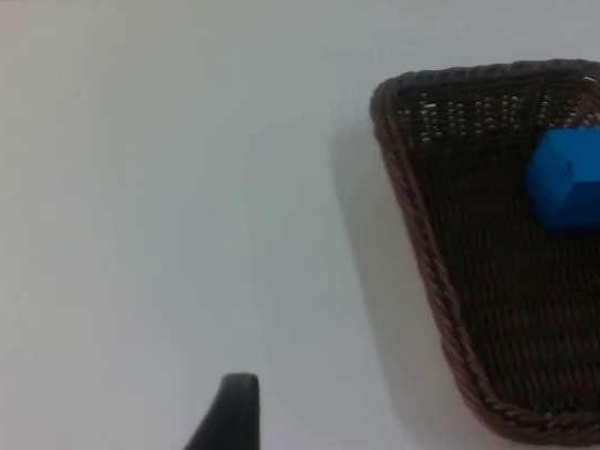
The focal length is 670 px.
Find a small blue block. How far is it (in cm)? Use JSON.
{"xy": [562, 172], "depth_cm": 46.1}
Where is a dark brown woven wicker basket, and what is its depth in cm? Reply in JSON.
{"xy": [513, 288], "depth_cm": 46.0}
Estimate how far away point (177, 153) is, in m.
0.567
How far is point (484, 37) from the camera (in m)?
0.658
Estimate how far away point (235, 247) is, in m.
0.501
